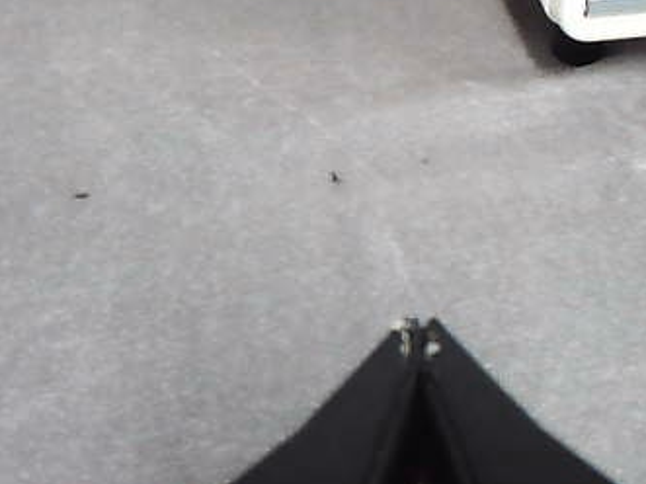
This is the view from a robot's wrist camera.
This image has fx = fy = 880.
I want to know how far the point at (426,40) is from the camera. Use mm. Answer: I'd say 307mm.
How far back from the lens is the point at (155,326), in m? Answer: Estimated at 0.230m.
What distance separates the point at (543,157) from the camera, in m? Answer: The camera is 0.264m from the point at (543,157).
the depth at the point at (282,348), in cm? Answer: Approximately 22.3cm.
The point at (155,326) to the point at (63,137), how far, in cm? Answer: I get 8.2cm.
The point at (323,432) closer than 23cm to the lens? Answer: Yes
